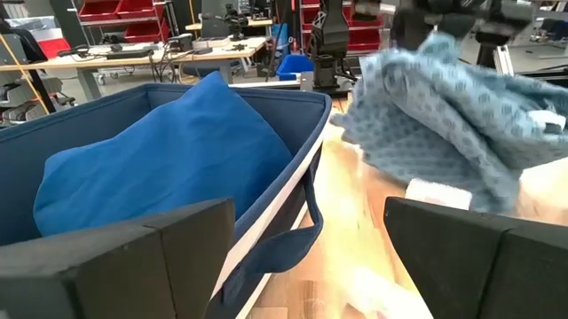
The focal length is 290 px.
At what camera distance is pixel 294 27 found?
3.20 meters

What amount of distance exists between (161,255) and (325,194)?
0.32 metres

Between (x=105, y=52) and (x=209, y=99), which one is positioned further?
(x=105, y=52)

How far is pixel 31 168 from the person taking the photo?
287 millimetres

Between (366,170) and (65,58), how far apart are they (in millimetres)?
2422

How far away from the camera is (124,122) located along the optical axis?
0.38 m

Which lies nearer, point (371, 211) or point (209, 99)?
point (209, 99)

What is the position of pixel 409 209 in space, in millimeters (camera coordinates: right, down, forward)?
(40, 16, 93)

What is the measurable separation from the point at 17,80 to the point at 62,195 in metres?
2.71

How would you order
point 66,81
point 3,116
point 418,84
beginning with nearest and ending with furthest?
point 418,84 → point 3,116 → point 66,81

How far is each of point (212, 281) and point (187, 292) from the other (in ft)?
0.05

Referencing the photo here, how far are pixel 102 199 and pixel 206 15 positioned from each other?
264.5cm

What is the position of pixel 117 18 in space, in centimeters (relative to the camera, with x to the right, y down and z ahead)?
(-201.2, -171.7, 339.0)

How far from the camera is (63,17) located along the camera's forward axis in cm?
347.2

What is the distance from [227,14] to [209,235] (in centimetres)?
251.9

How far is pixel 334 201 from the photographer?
0.36m

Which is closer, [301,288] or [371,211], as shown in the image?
[301,288]

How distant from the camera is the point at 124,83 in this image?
3234 mm

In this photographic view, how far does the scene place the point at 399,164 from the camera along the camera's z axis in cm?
36.3

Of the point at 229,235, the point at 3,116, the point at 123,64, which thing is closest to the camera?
the point at 229,235

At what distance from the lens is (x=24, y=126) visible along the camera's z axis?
0.944ft

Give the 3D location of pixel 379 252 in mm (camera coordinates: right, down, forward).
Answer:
(91, 89, 282)

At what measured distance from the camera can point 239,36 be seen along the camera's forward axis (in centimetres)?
233.6
